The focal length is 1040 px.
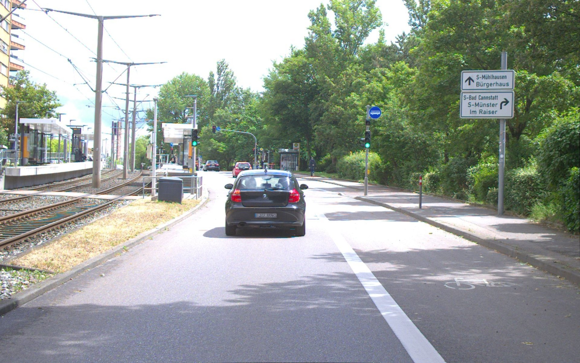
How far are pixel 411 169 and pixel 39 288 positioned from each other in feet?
152

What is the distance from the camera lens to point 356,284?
13500 mm

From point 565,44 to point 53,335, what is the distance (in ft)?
38.0

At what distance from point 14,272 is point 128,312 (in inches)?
126

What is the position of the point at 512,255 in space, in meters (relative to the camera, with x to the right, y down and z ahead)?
(3.86, 1.33, 17.83)

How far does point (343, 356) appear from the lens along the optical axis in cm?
835

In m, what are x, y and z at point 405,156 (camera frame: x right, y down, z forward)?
(7.25, -1.28, 63.64)

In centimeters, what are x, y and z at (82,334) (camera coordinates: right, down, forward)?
(-183, 138, 922)

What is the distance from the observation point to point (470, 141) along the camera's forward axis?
1600 inches

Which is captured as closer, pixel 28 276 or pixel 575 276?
pixel 28 276

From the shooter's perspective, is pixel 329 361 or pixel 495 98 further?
pixel 495 98

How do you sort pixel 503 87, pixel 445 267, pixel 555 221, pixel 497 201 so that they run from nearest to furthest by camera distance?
pixel 445 267 → pixel 555 221 → pixel 503 87 → pixel 497 201

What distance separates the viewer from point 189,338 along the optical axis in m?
9.03

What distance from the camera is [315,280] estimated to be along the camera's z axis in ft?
45.2

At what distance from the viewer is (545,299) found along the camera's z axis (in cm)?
1217

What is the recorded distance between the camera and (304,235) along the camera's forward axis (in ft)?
69.9

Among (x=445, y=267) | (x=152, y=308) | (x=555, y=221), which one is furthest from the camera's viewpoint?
(x=555, y=221)

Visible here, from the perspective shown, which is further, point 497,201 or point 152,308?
point 497,201

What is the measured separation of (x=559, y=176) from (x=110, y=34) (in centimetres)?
3989

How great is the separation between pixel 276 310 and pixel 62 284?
3.03m

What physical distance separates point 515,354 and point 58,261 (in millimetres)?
7926

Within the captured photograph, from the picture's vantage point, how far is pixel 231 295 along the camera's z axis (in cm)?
1208

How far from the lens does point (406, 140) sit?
191ft
